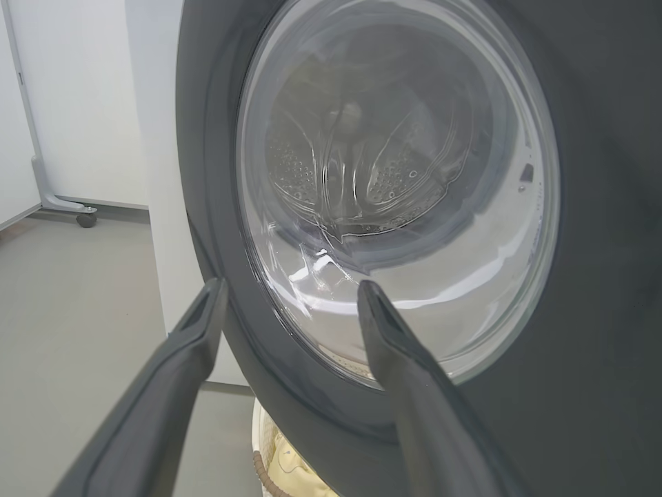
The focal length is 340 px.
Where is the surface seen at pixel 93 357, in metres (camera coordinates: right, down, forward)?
(-0.463, 0.215, 0.614)

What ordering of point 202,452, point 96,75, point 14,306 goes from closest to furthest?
1. point 202,452
2. point 14,306
3. point 96,75

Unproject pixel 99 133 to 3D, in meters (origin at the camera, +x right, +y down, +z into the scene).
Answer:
(-0.669, -0.333, 0.899)

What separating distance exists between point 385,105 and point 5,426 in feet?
2.45

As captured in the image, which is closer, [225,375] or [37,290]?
[225,375]

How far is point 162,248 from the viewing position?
45.6 centimetres

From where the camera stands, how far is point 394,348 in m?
0.09

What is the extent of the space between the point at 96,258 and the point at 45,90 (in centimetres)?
49.1

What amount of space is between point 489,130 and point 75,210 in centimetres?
116.4

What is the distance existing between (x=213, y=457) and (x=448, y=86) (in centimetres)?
60.3

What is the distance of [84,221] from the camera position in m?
1.00

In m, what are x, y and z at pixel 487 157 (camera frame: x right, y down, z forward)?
(0.183, -0.107, 0.422)

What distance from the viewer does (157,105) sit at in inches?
14.50

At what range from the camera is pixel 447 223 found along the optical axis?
46.6 cm

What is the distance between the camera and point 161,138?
1.262 feet

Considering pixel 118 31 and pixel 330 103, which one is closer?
pixel 330 103

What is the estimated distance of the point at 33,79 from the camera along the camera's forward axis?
2.656ft

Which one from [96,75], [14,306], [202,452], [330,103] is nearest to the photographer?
[330,103]

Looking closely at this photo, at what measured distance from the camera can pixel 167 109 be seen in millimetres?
368

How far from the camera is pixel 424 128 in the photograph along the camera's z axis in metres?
0.44

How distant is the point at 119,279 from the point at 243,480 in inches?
23.26

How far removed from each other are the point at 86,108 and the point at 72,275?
1.542 ft

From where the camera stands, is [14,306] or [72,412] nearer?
[72,412]
